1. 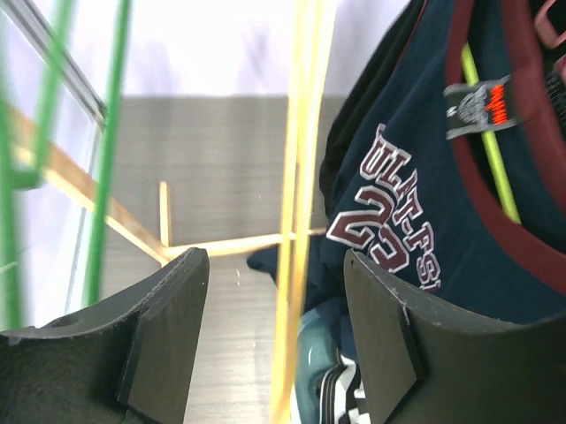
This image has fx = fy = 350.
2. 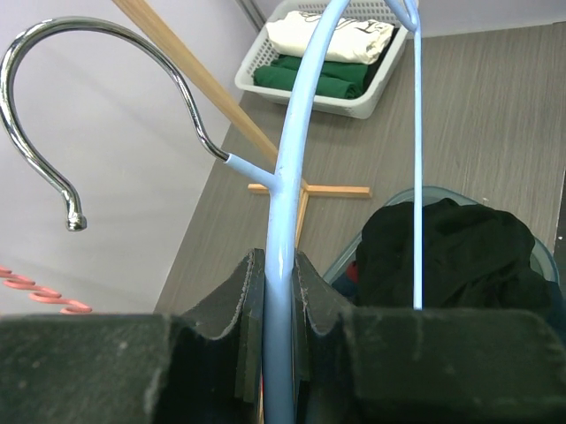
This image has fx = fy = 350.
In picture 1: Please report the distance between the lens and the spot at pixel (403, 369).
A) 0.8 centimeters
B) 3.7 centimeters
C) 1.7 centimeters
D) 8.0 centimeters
D) 8.0 centimeters

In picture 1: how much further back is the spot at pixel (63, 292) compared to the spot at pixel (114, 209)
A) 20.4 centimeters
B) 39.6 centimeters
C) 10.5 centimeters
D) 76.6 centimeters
A) 20.4 centimeters

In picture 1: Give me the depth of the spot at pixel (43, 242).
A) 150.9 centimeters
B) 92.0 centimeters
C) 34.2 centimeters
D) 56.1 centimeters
D) 56.1 centimeters

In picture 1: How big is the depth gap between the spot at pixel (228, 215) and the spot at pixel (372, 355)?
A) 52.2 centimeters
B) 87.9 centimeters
A) 52.2 centimeters

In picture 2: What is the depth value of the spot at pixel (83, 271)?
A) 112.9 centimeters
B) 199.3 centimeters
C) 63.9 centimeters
C) 63.9 centimeters

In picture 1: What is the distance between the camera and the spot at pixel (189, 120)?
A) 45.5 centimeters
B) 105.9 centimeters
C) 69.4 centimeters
C) 69.4 centimeters

